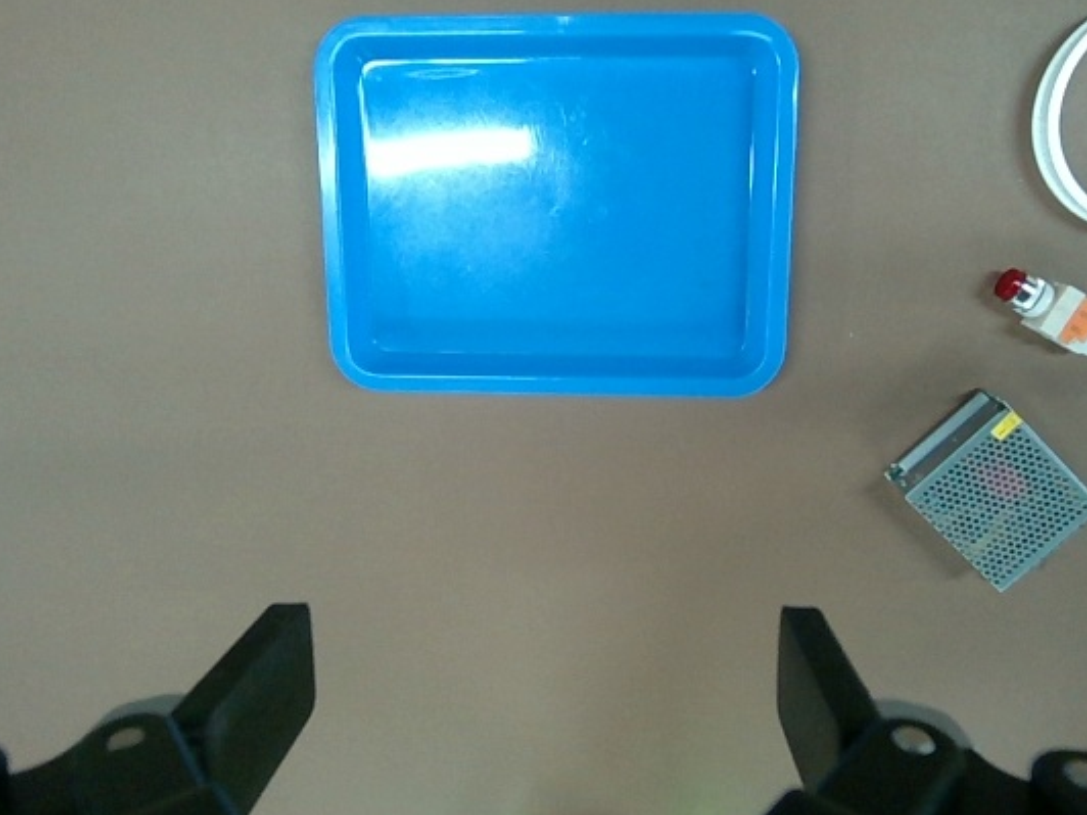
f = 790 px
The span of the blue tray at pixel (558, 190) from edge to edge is 13 in.
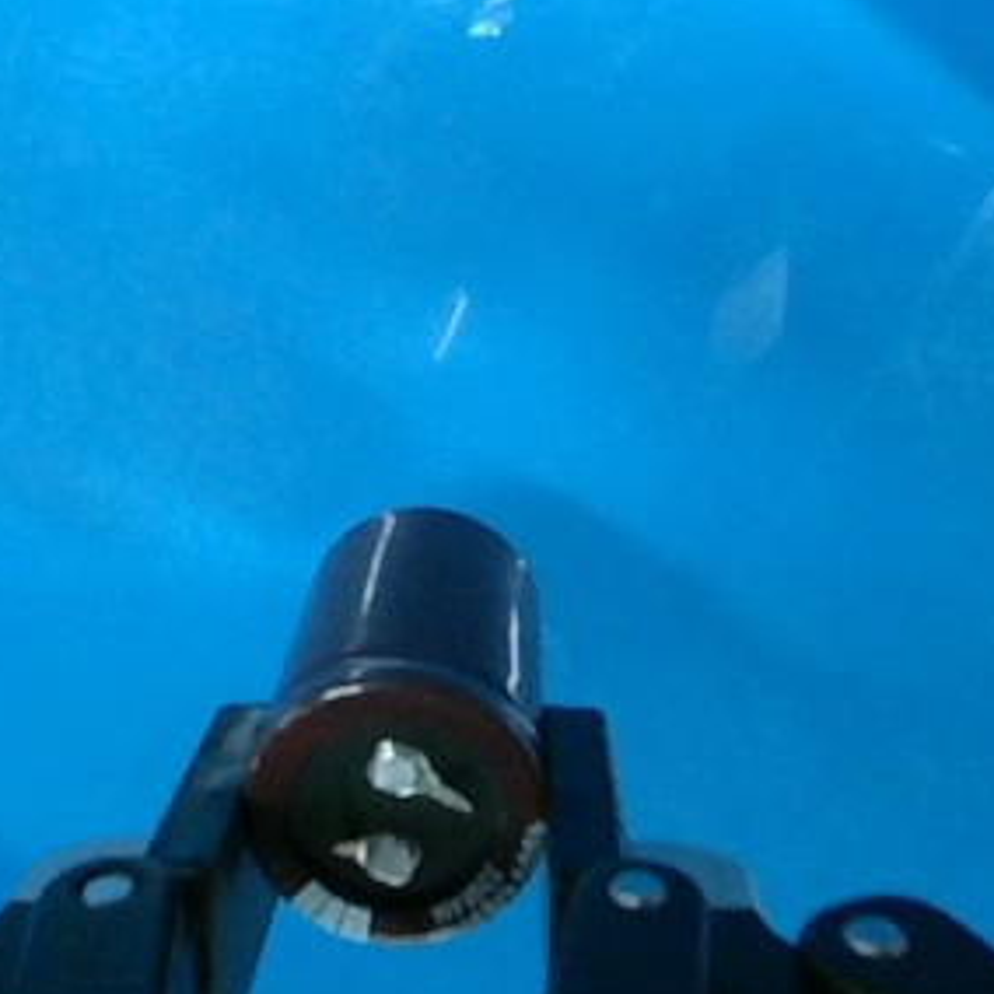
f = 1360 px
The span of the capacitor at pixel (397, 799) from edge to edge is 1 in.
